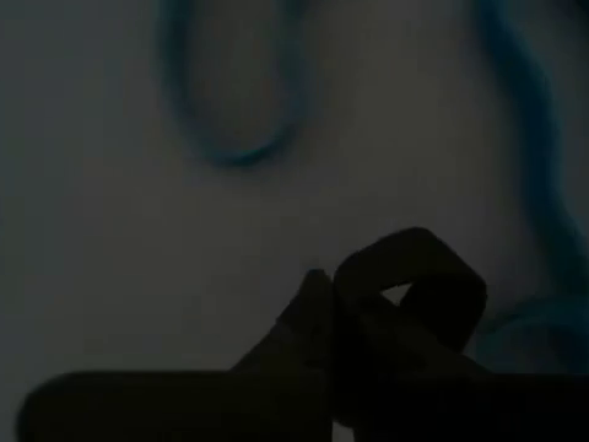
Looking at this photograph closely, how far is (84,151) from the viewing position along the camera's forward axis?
133 millimetres

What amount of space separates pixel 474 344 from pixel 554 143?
0.232ft

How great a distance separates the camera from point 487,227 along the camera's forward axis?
132 mm

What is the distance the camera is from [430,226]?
132mm

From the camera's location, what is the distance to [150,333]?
5.22 inches

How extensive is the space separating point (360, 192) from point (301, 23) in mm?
59

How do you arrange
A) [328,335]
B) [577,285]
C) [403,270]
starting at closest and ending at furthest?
1. [328,335]
2. [403,270]
3. [577,285]

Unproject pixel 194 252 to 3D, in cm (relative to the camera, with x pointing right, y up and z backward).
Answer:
(-3.3, -1.0, -13.3)

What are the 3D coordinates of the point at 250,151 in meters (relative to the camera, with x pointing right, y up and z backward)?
(-0.014, 0.023, -0.132)

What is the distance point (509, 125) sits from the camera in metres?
0.131

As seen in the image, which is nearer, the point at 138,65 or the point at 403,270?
the point at 403,270

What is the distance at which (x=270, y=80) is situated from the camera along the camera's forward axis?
132 mm

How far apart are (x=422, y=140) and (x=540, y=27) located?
0.177 ft

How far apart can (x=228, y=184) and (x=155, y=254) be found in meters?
0.034

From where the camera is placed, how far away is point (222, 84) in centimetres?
13.2

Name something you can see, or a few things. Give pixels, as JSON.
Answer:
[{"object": "black band", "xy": [416, 289]}]

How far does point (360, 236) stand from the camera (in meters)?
0.132
